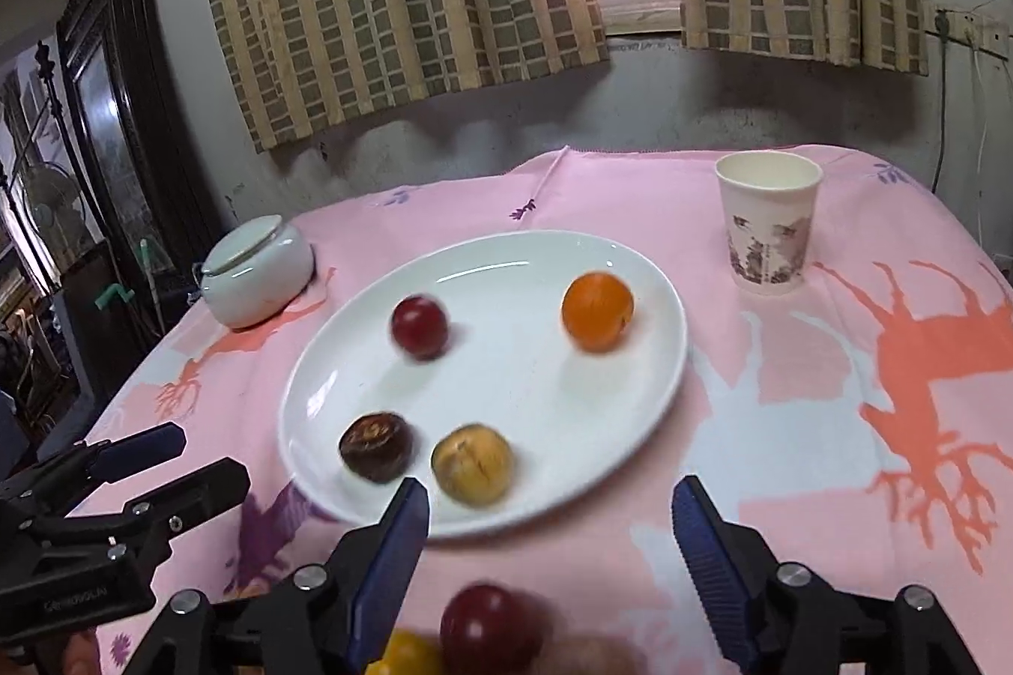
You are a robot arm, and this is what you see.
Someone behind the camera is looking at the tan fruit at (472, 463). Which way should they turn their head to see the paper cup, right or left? right
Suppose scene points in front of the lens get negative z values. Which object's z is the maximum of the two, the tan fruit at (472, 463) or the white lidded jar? the tan fruit
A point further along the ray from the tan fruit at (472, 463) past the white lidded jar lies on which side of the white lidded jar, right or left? left
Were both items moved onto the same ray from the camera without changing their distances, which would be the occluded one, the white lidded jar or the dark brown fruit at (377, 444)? the white lidded jar
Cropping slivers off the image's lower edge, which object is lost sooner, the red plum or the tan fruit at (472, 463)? the tan fruit
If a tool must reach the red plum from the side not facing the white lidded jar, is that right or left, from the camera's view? right
